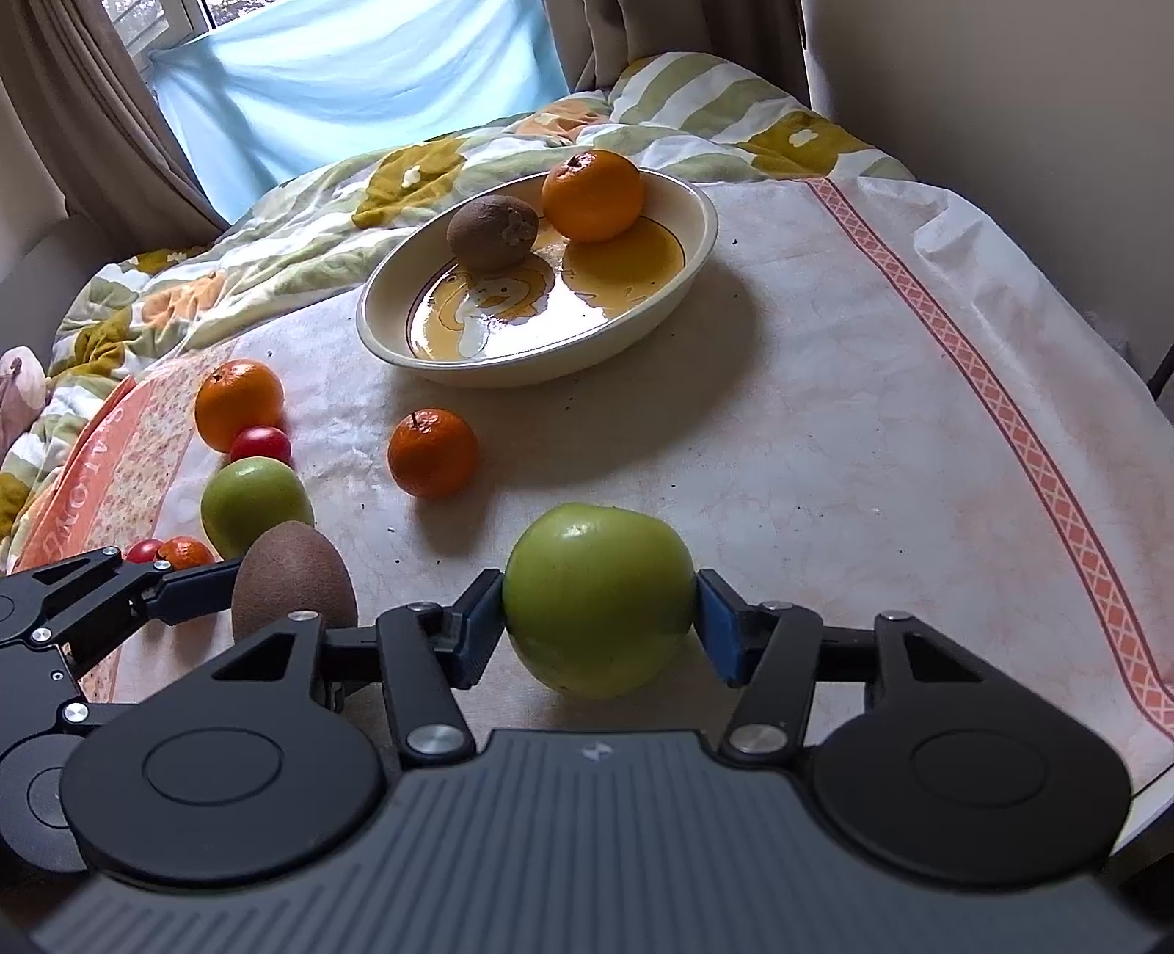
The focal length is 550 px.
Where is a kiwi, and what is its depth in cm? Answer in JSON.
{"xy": [495, 230], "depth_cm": 28.1}
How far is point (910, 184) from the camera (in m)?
0.27
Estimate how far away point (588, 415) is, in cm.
22.9
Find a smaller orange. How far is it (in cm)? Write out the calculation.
Pixel: (434, 452)
Edges: (433, 409), (433, 498)
Size in pixels = 498 - 409 = 89 px
Actual size ≈ 3.5 cm
Distance = focal length · actual size / size in pixels = 550 · 3.5 / 89 = 21.6 cm
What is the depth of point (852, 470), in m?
0.18
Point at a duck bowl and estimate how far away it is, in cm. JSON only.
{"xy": [552, 316], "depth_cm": 26.8}
